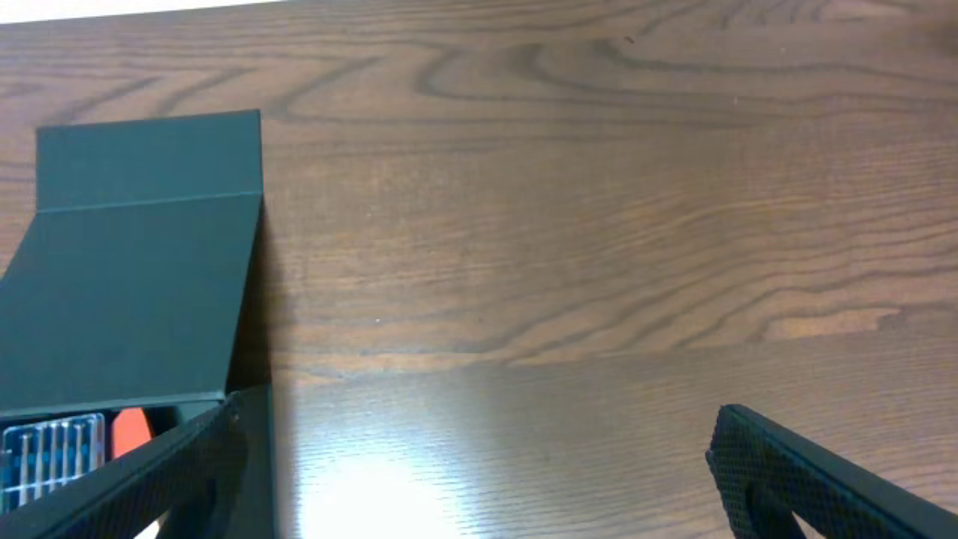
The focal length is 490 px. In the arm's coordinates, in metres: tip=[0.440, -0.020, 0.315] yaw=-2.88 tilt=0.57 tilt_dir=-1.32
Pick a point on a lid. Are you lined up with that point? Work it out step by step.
Lid: pixel (124, 279)
Where the gripper would land: (473, 361)
Error right in the picture ≈ -0.281 m
Error up in the picture ≈ 0.063 m
Picture right, in the arm's axes = (cos(yaw), sin(yaw)) = (cos(-2.88), sin(-2.88)) = (-0.966, -0.259)
Picture up, in the arm's axes = (-sin(yaw), cos(yaw)) = (0.259, -0.966)
Move = error right × picture right + error up × picture up = -0.281 × (-0.966, -0.259) + 0.063 × (0.259, -0.966) = (0.288, 0.012) m
Goal = tip + move = (0.440, -0.020) + (0.288, 0.012) = (0.728, -0.008) m
Length of the move = √(0.288² + 0.012²) = 0.288 m
Lined up (within 0.02 m)? 0.288 ≥ 0.02, so no
